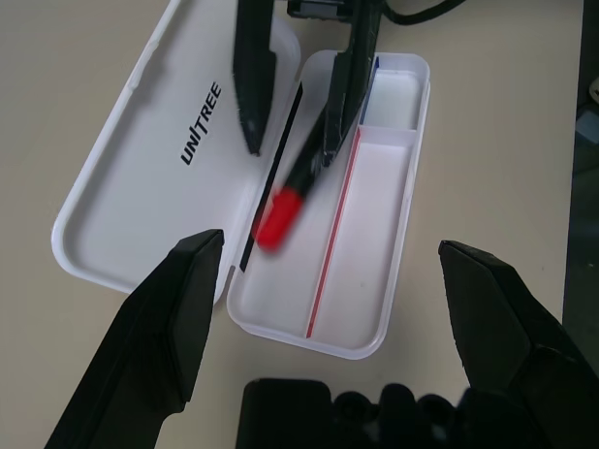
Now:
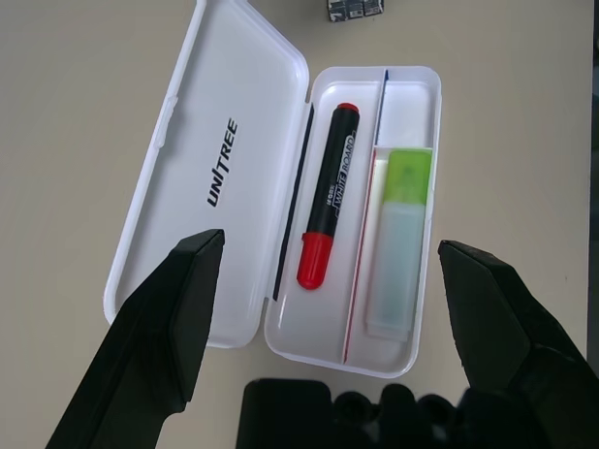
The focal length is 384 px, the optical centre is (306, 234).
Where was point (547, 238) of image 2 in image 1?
[526, 224]
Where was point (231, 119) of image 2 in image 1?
[215, 83]
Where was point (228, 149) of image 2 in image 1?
[209, 111]
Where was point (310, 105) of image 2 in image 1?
[299, 83]
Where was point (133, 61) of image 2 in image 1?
[130, 36]
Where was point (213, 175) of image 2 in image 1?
[190, 133]
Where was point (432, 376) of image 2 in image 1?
[398, 357]
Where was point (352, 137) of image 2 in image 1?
hidden
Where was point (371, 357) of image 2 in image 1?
[336, 333]
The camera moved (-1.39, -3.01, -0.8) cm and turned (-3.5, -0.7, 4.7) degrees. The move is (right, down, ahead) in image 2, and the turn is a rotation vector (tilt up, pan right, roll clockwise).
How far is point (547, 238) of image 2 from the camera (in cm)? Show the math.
Same point in image 1: (526, 224)
Lens distortion: small
Corrected for the turn = (526, 224) rotated by (3.5, 0.7, -4.7) degrees = (531, 182)
Parallax in y = 182 - 238 = -56 px
Pixels from centre = 182 - 234 = -52 px
Depth = (focal length × move down - pixels from centre × move ahead) / parallax = (384 × (-3.01) - (-52) × (-0.8)) / (-56) = (-1155.84 - 41.6) / (-56) = -1197.44 / (-56) = 21.4 cm
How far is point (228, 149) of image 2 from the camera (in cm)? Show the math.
Same point in image 1: (209, 111)
Lens distortion: small
Corrected for the turn = (209, 111) rotated by (3.5, 0.7, -4.7) degrees = (201, 93)
Parallax in y = 93 - 149 = -56 px
Pixels from centre = 93 - 234 = -141 px
Depth = (focal length × move down - pixels from centre × move ahead) / parallax = (384 × (-3.01) - (-141) × (-0.8)) / (-56) = (-1155.84 - 112.8) / (-56) = -1268.64 / (-56) = 22.7 cm
